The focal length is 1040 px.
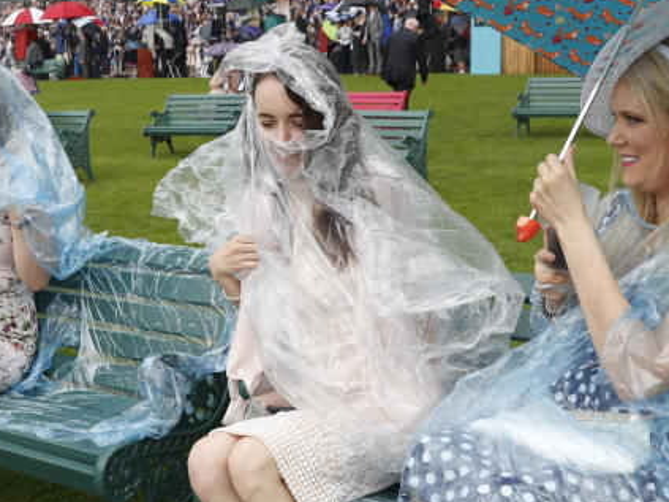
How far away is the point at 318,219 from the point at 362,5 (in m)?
34.1

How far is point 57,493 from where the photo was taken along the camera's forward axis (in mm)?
3896

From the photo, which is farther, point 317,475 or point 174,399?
point 174,399

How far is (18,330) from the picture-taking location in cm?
364

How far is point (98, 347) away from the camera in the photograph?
3734mm

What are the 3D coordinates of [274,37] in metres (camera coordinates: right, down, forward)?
(-0.16, -0.55, 2.74)

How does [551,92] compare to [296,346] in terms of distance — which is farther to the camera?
[551,92]

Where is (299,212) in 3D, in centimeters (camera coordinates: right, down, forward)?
(-9, -10, 280)

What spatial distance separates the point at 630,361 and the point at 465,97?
17.1 m

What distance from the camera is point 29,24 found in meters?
29.9

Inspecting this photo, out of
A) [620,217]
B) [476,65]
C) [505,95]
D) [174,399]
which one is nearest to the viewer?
[620,217]

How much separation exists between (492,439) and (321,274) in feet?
2.43

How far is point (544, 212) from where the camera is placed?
2.40 m

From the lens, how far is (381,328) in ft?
8.86

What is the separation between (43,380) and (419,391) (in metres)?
1.63

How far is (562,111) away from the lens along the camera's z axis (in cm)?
1262

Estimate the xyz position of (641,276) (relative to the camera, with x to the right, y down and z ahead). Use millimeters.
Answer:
(692, 60, 2409)

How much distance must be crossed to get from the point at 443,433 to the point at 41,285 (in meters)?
1.93

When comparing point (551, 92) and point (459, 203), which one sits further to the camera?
point (551, 92)

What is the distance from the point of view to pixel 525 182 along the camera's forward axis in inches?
400

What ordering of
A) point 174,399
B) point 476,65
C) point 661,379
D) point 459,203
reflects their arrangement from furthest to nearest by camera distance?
point 476,65 → point 459,203 → point 174,399 → point 661,379

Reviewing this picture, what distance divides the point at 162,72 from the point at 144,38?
112 centimetres

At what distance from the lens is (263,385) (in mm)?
2914
